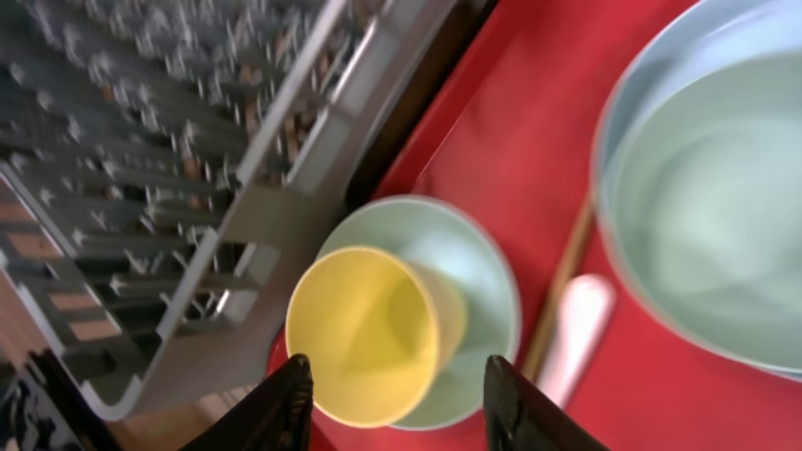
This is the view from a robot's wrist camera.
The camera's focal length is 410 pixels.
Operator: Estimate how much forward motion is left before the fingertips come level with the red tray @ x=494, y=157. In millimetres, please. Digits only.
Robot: 169
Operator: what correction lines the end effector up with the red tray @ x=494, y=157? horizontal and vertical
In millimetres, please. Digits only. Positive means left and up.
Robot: (-58, +6)
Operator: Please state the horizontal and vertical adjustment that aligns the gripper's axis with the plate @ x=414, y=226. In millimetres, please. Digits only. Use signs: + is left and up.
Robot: (-9, -26)
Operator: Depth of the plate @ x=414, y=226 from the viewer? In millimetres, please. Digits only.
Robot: 231
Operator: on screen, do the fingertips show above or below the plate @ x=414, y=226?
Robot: below
